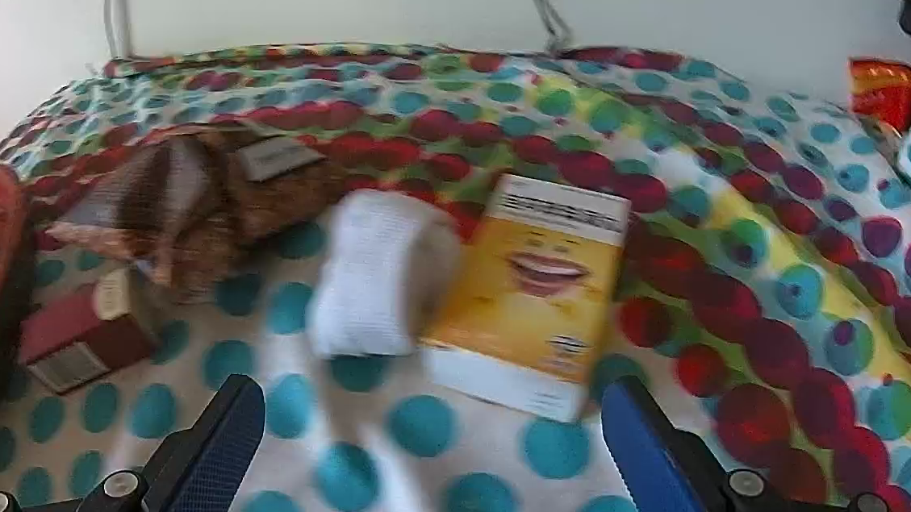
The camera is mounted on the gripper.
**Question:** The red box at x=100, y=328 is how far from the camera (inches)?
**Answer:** The camera is 6.5 in from the red box at x=100, y=328.

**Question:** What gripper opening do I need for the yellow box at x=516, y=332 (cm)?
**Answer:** Maybe 5.0 cm.

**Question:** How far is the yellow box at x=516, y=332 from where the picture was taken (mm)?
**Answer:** Roughly 148 mm from the viewpoint.

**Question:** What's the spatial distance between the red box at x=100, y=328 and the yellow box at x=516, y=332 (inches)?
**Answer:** That's roughly 6.3 in.

